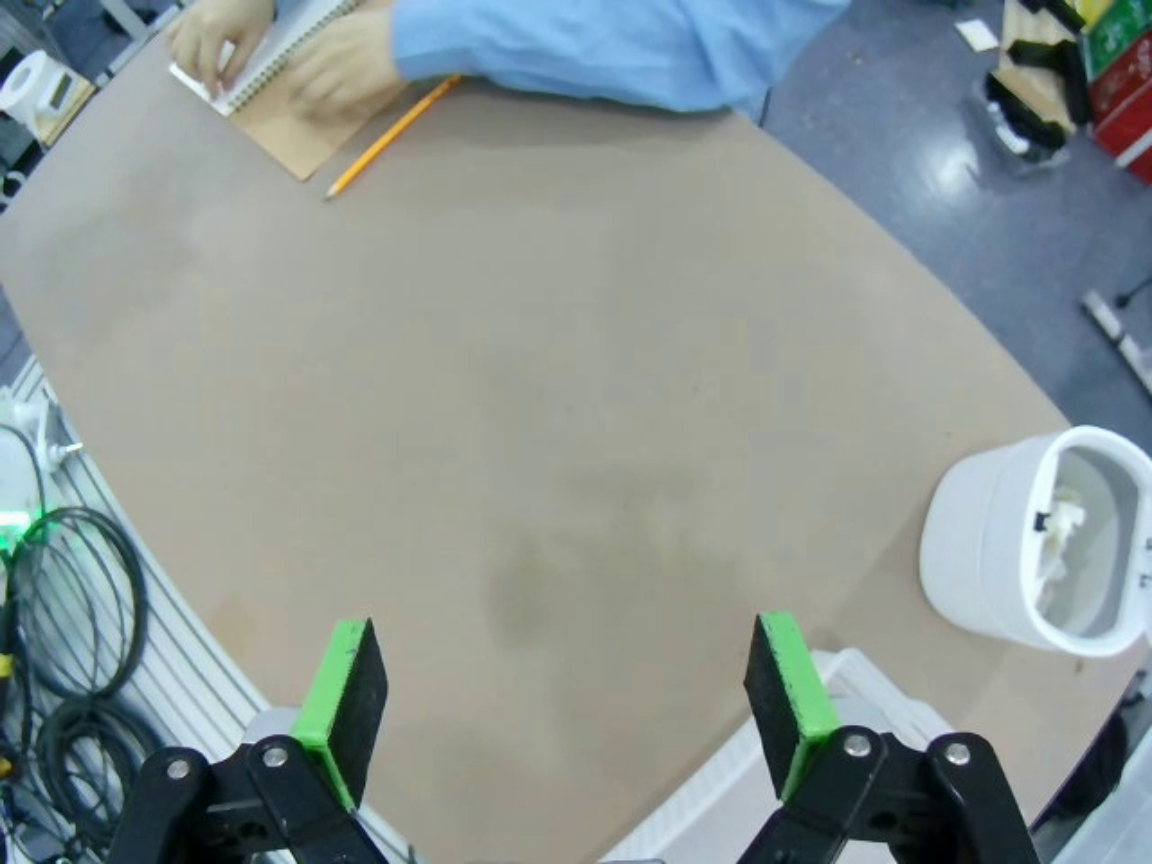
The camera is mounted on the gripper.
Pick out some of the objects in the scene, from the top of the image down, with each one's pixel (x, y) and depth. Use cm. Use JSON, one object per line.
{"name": "brown paper sheet", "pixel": [299, 144], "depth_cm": 50.0}
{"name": "white plastic bin", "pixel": [1043, 540], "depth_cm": 33.1}
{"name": "white plastic box", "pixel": [715, 816], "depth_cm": 41.4}

